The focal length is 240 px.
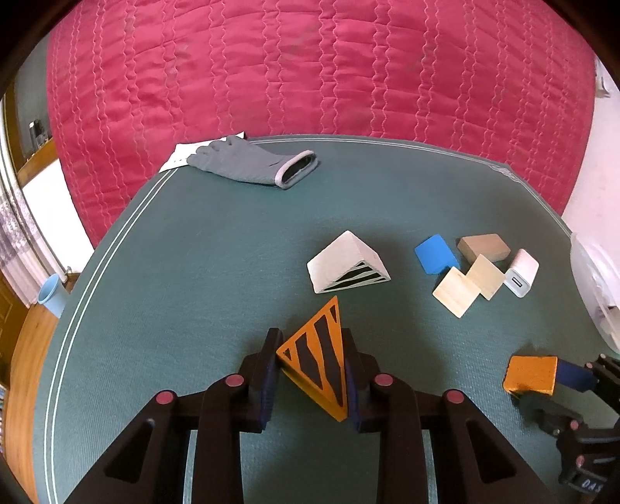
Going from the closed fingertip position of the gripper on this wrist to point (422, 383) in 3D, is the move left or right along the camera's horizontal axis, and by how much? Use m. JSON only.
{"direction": "right", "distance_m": 0.067}

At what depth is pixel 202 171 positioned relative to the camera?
308 mm

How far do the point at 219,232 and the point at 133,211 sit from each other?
0.16 meters

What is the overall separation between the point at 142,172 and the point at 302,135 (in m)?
0.37

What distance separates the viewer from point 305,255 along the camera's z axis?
19.2 centimetres

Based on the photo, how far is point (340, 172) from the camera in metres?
0.30

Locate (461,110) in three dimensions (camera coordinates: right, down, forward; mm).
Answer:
(331, -358, 359)

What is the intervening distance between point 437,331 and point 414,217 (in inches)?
5.24

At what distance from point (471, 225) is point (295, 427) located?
0.881 feet

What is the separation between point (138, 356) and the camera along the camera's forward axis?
0.416ft

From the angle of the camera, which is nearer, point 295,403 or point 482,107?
point 295,403

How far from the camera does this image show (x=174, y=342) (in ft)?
0.45

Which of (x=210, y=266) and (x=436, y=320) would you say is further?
(x=210, y=266)

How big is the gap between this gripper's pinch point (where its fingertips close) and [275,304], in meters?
0.04

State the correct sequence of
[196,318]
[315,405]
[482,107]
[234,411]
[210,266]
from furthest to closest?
[482,107], [210,266], [196,318], [315,405], [234,411]

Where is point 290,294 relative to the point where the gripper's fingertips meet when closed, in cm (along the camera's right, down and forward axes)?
(-1.4, -1.9, 3.6)

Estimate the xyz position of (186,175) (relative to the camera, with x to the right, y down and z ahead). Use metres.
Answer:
(-0.189, -0.146, 0.304)

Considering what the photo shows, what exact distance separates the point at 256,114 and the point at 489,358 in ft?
1.62

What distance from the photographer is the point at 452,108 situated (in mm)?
359

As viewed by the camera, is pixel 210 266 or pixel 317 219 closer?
pixel 210 266

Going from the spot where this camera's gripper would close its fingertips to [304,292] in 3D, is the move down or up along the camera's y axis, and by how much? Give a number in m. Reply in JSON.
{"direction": "up", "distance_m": 0.020}

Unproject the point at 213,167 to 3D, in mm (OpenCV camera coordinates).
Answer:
(-134, -142, 284)

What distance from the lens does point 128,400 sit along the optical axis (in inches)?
4.13

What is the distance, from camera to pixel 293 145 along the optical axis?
0.37m

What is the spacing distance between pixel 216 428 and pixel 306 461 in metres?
0.07

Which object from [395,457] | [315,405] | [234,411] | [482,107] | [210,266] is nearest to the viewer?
[395,457]

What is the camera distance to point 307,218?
225 millimetres
